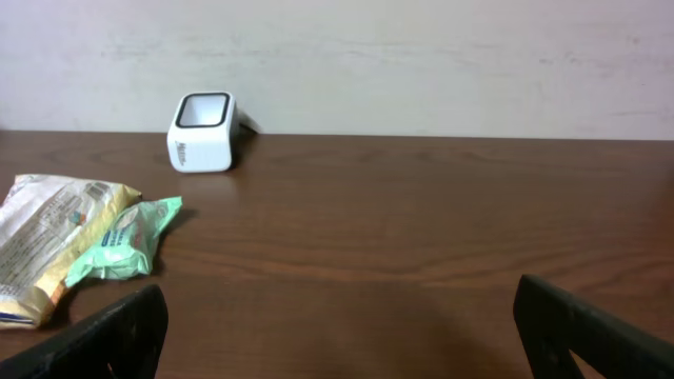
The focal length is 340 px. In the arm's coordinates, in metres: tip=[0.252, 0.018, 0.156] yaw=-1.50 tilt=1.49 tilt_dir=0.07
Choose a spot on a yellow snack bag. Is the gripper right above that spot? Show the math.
Yellow snack bag: pixel (59, 211)
Going straight down, the gripper lands: below the image
Error right in the image ≈ -0.271 m
Error up in the image ≈ 0.209 m
Image right, in the arm's axes = (cos(yaw), sin(yaw)) = (cos(-1.50), sin(-1.50)) = (0.071, -0.997)
Image up, in the arm's axes = (-sin(yaw), cos(yaw)) = (0.997, 0.071)
Move = error right × image right + error up × image up = -0.271 × (0.071, -0.997) + 0.209 × (0.997, 0.071) = (0.189, 0.285) m
Goal = tip + move = (0.252, 0.018) + (0.189, 0.285) = (0.441, 0.303) m
Distance to move = √(0.189² + 0.285²) = 0.342 m
Lined up (within 0.02 m)? 0.342 ≥ 0.02, so no
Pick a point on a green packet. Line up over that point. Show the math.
Green packet: pixel (118, 258)
Going straight down, the gripper lands: below the image
Error right in the image ≈ -0.198 m
Error up in the image ≈ 0.168 m
Image right, in the arm's axes = (cos(yaw), sin(yaw)) = (cos(-1.50), sin(-1.50)) = (0.071, -0.997)
Image up, in the arm's axes = (-sin(yaw), cos(yaw)) = (0.997, 0.071)
Move = error right × image right + error up × image up = -0.198 × (0.071, -0.997) + 0.168 × (0.997, 0.071) = (0.153, 0.209) m
Goal = tip + move = (0.252, 0.018) + (0.153, 0.209) = (0.405, 0.227) m
Distance to move = √(0.153² + 0.209²) = 0.259 m
Lined up before the move (within 0.02 m)? 0.259 ≥ 0.02, so no
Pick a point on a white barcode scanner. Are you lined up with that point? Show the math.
White barcode scanner: pixel (204, 126)
Going straight down, the gripper lands: below the image
Error right in the image ≈ -0.186 m
Error up in the image ≈ 0.393 m
Image right, in the arm's axes = (cos(yaw), sin(yaw)) = (cos(-1.50), sin(-1.50)) = (0.071, -0.997)
Image up, in the arm's axes = (-sin(yaw), cos(yaw)) = (0.997, 0.071)
Move = error right × image right + error up × image up = -0.186 × (0.071, -0.997) + 0.393 × (0.997, 0.071) = (0.379, 0.213) m
Goal = tip + move = (0.252, 0.018) + (0.379, 0.213) = (0.631, 0.231) m
Distance to move = √(0.379² + 0.213²) = 0.435 m
Lined up (within 0.02 m)? 0.435 ≥ 0.02, so no
